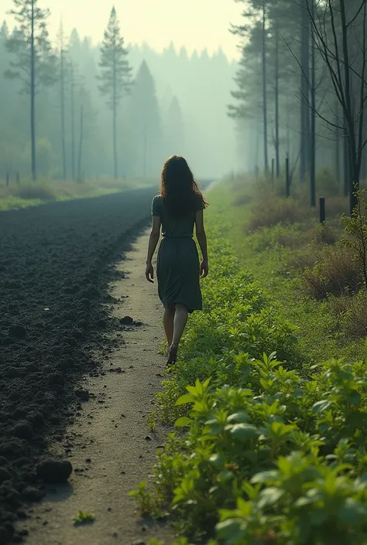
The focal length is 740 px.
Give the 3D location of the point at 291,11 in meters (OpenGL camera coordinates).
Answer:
(5.01, 12.11, -34.47)

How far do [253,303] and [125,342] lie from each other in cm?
192

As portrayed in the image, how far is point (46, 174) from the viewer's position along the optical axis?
73375mm

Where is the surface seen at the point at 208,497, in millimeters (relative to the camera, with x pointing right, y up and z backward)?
(151, -1356, -4473)

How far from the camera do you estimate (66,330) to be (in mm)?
9492

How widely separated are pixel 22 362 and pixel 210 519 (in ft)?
13.8

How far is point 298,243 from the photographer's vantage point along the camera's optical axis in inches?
701

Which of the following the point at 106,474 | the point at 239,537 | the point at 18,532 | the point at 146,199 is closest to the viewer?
the point at 239,537

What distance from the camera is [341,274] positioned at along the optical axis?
447 inches

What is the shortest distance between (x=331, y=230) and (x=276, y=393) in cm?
1205

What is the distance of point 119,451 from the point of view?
19.1 feet

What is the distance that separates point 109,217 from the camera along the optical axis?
30578mm

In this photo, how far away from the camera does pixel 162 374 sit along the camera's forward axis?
7969 mm

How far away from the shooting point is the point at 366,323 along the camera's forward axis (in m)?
8.91

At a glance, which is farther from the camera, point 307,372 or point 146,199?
point 146,199

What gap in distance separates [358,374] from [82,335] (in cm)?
475

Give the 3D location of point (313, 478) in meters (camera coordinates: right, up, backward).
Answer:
(0.62, -0.98, -3.52)

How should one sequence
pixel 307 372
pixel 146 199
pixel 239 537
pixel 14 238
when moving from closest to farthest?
1. pixel 239 537
2. pixel 307 372
3. pixel 14 238
4. pixel 146 199

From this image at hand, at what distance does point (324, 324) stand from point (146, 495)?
17.6 ft

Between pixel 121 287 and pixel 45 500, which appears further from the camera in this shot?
pixel 121 287

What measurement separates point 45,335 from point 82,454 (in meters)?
3.86

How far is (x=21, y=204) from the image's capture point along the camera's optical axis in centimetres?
3716

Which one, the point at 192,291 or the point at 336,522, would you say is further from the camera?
the point at 192,291
